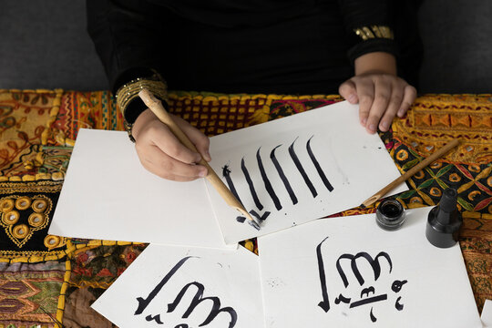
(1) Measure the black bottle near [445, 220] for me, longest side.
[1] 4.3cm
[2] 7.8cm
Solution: 2
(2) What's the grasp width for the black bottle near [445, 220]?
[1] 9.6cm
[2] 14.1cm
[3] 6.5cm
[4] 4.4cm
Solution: 4
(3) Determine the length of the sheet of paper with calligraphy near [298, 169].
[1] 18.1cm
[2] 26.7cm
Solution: 2
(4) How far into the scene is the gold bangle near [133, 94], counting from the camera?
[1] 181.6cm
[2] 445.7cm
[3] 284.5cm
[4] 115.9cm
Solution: 4
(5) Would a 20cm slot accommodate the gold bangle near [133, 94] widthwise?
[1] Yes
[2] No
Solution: 1
